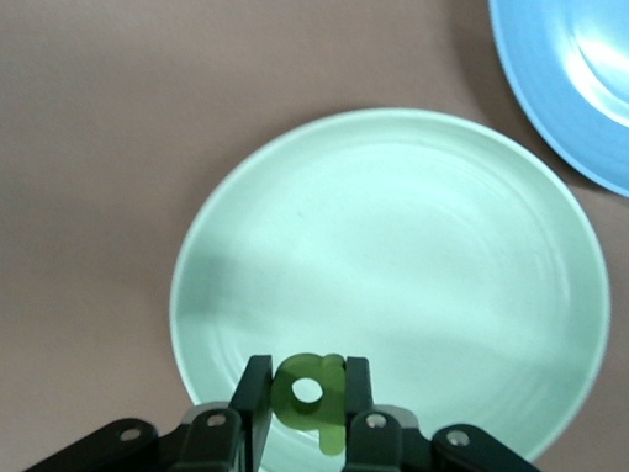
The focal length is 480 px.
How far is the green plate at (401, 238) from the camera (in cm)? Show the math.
True span ≈ 18.9 cm
Opposite edges: (188, 236), (609, 307)
Span in pixels = √((609 - 188)² + (307 - 236)²) = 427 px
Depth = focal length · true span / span in pixels = 480 · 18.9 / 427 = 21.2 cm
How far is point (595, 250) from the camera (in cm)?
20.9
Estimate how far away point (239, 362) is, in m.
0.237
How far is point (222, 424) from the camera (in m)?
0.116
